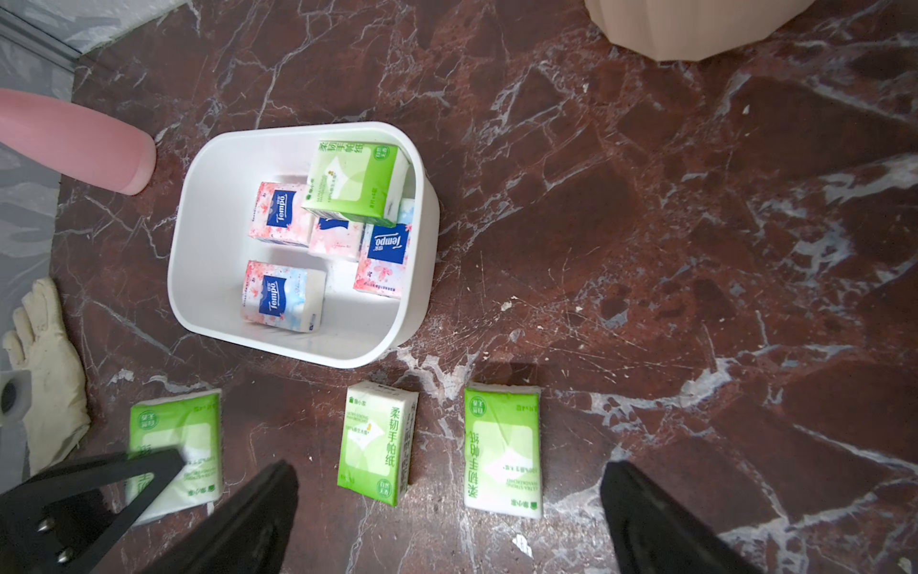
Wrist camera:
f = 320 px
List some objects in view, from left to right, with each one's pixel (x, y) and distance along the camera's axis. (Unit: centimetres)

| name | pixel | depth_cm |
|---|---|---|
| white plastic bin | [212, 248] | 31.7 |
| pink tissue pack | [278, 217] | 29.7 |
| pink tissue pack | [291, 298] | 28.5 |
| pink tissue pack | [342, 239] | 27.0 |
| green tissue pack | [363, 182] | 23.6 |
| green tissue pack | [374, 463] | 24.4 |
| pink tissue pack | [382, 265] | 25.5 |
| green tissue pack | [503, 475] | 21.2 |

